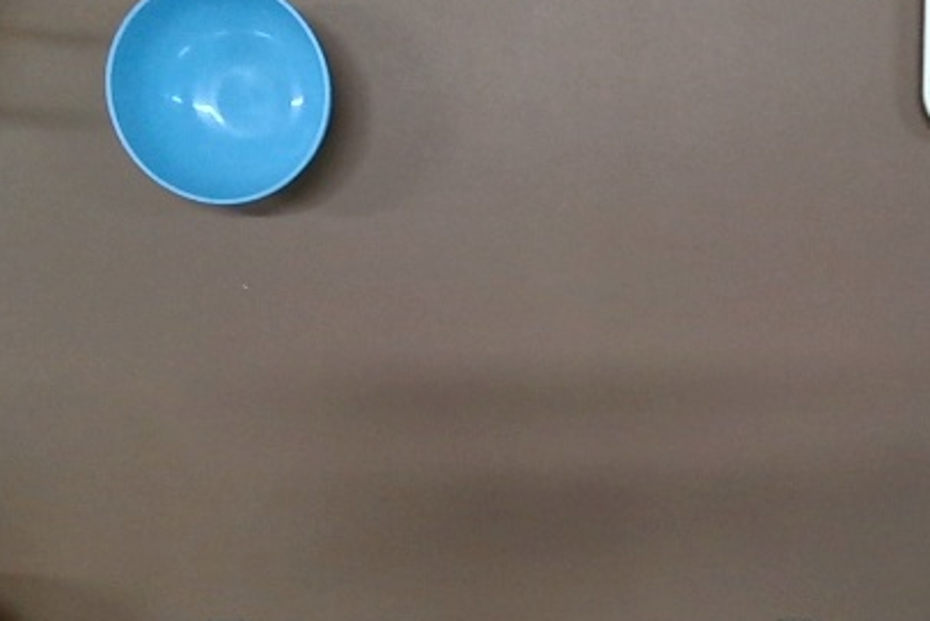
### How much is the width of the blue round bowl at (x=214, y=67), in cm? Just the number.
13.5

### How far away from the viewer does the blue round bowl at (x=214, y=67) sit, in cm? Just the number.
56.5

